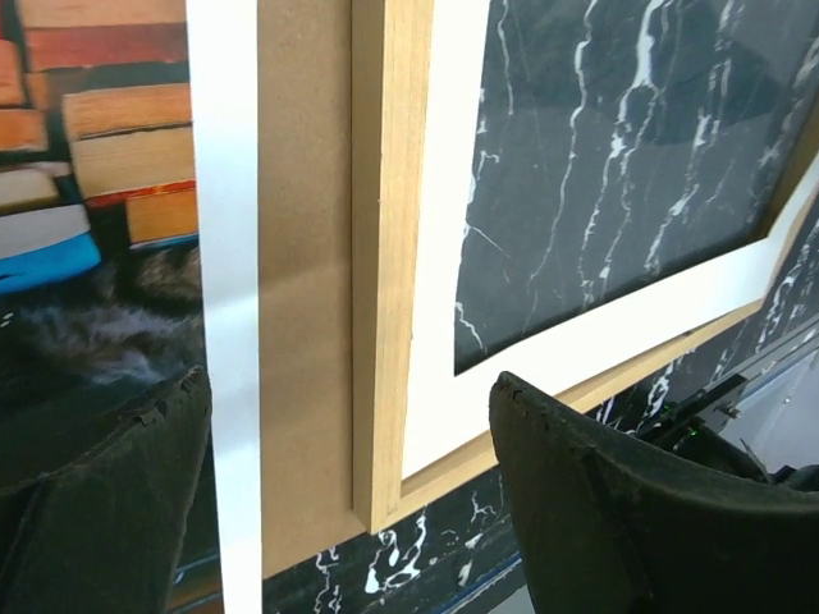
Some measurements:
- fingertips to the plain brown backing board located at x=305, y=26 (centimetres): 9
